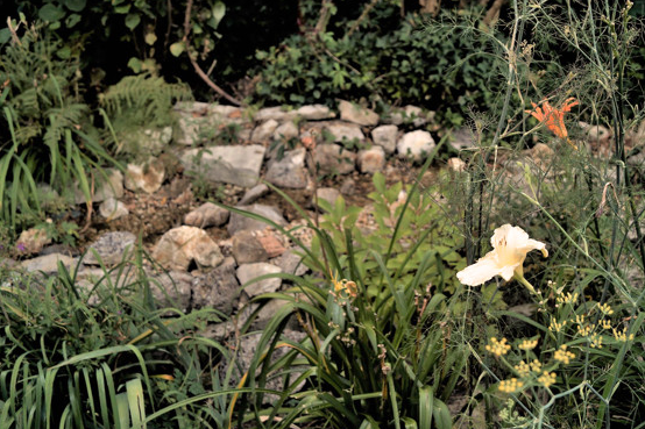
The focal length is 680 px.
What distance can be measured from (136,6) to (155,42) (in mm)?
412

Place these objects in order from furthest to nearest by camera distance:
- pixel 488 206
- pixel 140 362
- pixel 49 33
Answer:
1. pixel 49 33
2. pixel 140 362
3. pixel 488 206

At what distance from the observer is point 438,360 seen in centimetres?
201

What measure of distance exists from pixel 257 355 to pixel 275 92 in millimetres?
2403

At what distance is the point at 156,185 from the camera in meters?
3.58

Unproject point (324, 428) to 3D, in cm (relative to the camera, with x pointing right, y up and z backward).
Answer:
(1, -66, -210)

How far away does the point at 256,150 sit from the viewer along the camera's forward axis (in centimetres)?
373

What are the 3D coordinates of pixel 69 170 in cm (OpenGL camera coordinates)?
(-122, 21, -332)

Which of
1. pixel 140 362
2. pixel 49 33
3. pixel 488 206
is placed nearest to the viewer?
pixel 488 206

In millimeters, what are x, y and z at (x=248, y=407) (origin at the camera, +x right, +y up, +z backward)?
(-254, -667, -2372)

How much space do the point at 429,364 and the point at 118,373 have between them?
1.02 metres

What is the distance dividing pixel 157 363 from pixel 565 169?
1.47 meters

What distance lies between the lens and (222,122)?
3.95m

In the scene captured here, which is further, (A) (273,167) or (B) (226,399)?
(A) (273,167)

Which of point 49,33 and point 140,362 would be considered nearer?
point 140,362

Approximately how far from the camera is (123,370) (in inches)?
89.0

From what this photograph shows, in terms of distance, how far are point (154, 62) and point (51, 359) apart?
231cm

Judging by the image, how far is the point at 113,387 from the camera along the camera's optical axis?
199 cm

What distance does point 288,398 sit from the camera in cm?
224

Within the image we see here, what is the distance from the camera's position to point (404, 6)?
4.44 meters

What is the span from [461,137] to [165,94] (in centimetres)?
169

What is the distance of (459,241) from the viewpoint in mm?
2288
